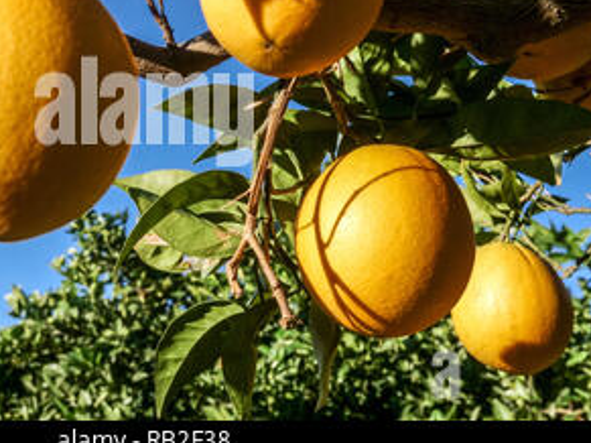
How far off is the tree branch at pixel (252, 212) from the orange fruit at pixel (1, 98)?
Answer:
About 16.7 cm apart.
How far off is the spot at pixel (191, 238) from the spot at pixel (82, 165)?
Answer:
About 20.7 cm apart.
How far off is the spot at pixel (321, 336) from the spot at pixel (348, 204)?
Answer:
About 13.2 cm apart.
